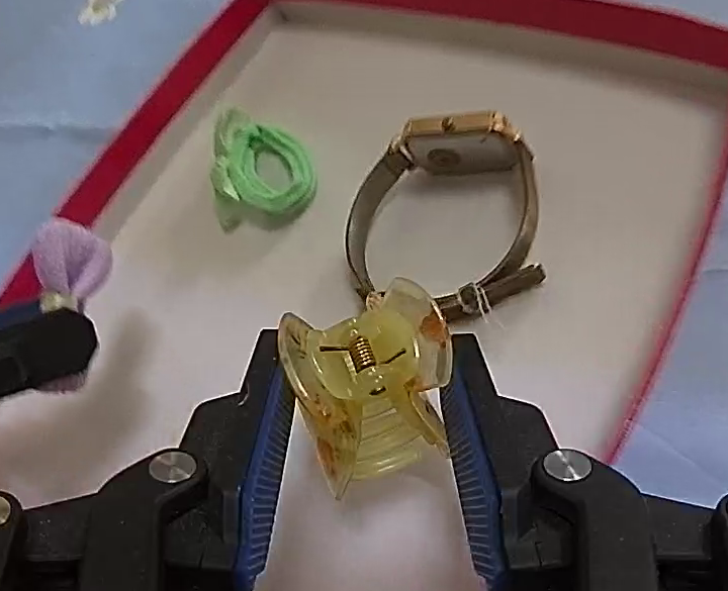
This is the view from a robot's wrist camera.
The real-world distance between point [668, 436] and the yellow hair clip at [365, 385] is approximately 8 cm.
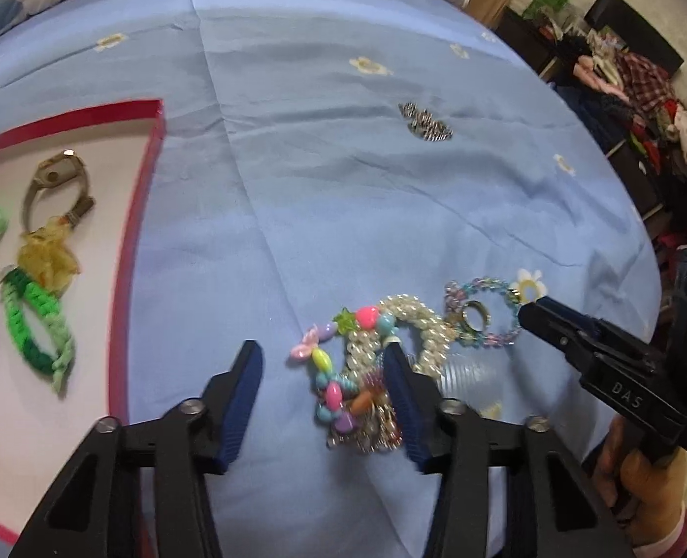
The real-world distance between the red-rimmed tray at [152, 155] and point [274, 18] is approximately 30 cm.
